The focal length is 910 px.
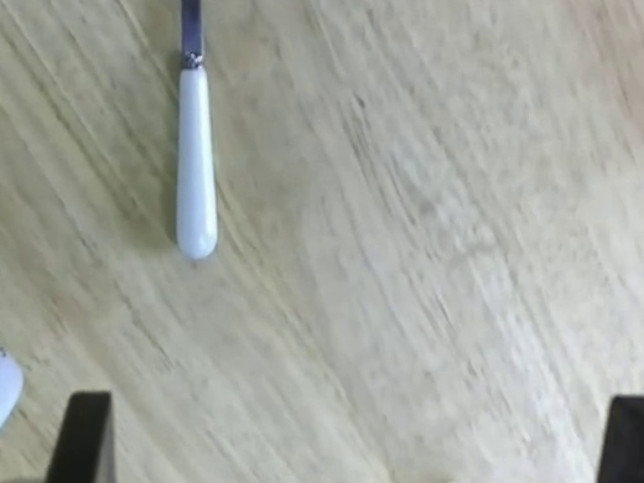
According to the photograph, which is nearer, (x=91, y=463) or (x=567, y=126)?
(x=91, y=463)

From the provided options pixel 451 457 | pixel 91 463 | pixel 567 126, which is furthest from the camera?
pixel 451 457

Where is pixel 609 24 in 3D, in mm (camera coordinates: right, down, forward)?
(93, -71, 324)

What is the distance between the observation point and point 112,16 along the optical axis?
28.2 centimetres

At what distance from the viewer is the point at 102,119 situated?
28.9 cm

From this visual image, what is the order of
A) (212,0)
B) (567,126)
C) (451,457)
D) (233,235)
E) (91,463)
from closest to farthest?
(91,463), (212,0), (233,235), (567,126), (451,457)

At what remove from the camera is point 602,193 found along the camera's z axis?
0.340 metres

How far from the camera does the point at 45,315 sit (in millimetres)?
300

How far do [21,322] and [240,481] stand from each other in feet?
0.334

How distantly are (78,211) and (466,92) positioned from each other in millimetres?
135

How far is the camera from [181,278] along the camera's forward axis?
0.308m

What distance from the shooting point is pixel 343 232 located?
0.319 m

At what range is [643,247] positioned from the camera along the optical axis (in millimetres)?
350

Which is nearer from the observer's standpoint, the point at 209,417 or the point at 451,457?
the point at 209,417

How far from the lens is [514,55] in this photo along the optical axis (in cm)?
31.9

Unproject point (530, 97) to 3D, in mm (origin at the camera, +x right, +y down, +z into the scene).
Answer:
(69, -48, 324)

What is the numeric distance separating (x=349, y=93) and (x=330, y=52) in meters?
0.015

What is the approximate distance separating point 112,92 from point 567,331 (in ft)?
0.615

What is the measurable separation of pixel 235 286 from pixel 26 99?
9.4 cm

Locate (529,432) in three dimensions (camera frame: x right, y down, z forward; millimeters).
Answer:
(79, 74, 359)

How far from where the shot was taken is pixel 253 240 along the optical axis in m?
0.312
